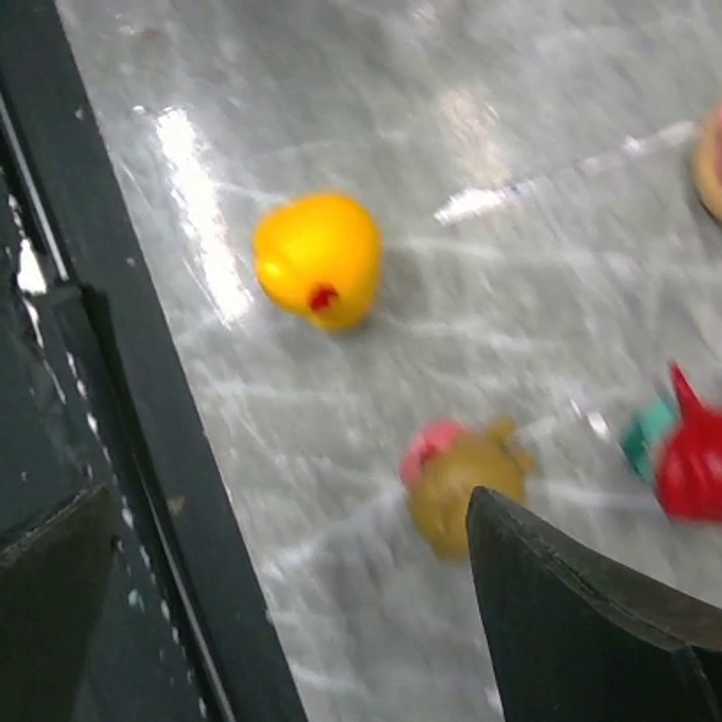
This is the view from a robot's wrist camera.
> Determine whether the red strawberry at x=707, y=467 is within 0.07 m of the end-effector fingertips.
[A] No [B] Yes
A
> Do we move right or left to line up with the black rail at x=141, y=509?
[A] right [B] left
B
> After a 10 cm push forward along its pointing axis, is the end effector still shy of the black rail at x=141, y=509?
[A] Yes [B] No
B
